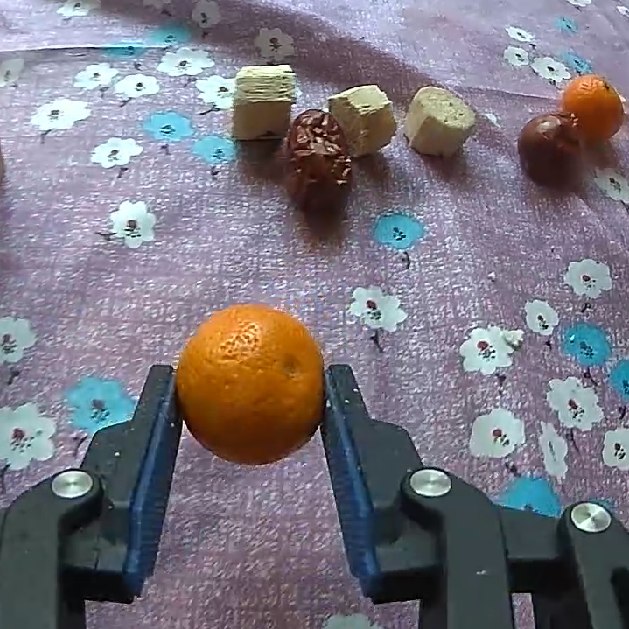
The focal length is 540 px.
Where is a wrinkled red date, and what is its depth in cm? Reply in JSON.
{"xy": [318, 153], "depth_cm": 19.8}
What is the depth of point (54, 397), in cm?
16.5
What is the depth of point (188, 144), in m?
0.23
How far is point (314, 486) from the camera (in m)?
0.15
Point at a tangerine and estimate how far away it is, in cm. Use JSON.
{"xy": [250, 394], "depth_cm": 10.3}
